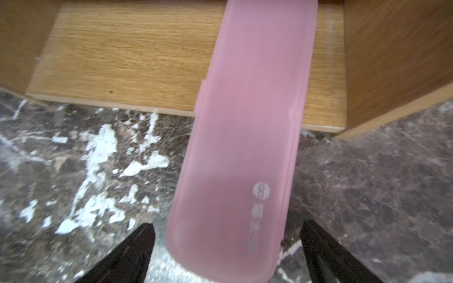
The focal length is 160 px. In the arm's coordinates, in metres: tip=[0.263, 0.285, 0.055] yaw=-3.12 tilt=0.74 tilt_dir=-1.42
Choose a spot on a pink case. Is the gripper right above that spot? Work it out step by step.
Pink case: at (247, 122)
Spot straight below the gripper: (231, 219)
Gap right in the picture ~ 0.015 m
Gap up in the picture ~ 0.066 m
Picture right, in the arm's axes = (cos(yaw), sin(yaw)) = (cos(-3.12), sin(-3.12)) = (-1.000, -0.022)
Picture up, in the arm's axes = (-sin(yaw), cos(yaw)) = (0.022, -1.000)
Move = gap right * picture right + gap up * picture up = 0.015 * (-1.000, -0.022) + 0.066 * (0.022, -1.000) = (-0.014, -0.066) m
Target = tip + move = (0.263, 0.285) + (-0.014, -0.066) = (0.249, 0.219) m
Distance to move = sqrt((-0.014)**2 + (-0.066)**2) = 0.067 m
Lined up (within 0.02 m)? 0.067 >= 0.02, so no
